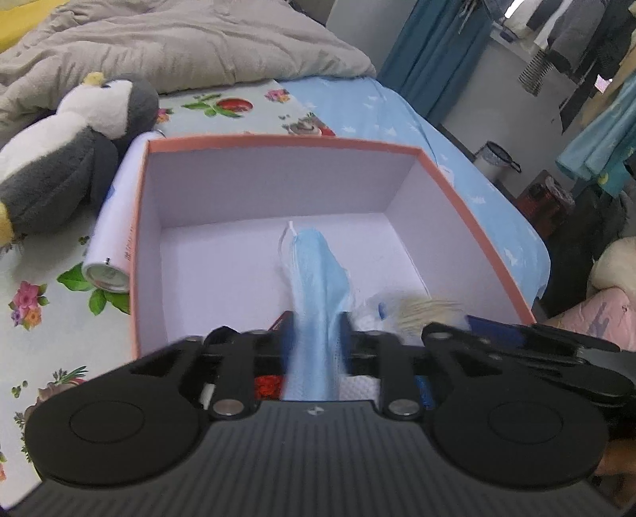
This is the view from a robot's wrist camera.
Work out how far the point at (126, 328) is from the camera's viewpoint. In inches, please. No need to be exact.
9

how far between the point at (461, 236) and the point at (126, 328)
In inches, please. No need to be exact.
14

checking depth order, the point at (329, 214) or the point at (546, 224) nearer the camera?
point at (329, 214)

Need depth of the point at (461, 236) from the camera. In inches, please. No need to be exact.
12

I want to know how far the point at (384, 117) is from the point at (434, 348). In inches, please. No need to be exact.
25

Distance of the point at (384, 117) from the lens? In inches, please. No need to be exact.
24

Compute the norm of the vector from the point at (426, 239) to the point at (329, 214). In inches, please. No need to be exact.
5

